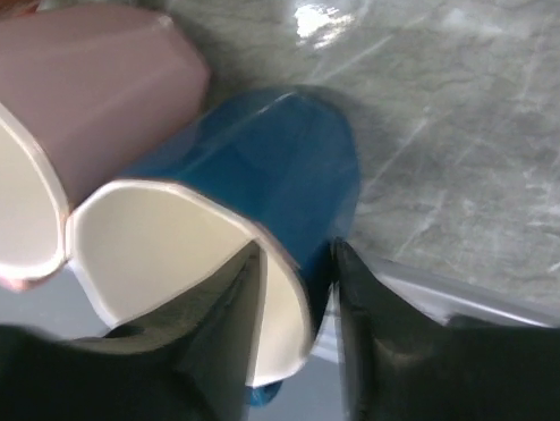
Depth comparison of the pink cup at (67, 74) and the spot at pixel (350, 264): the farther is the pink cup at (67, 74).
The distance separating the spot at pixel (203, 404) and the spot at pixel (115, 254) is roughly 9.1 cm.
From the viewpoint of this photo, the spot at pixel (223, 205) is 11.5 cm away.
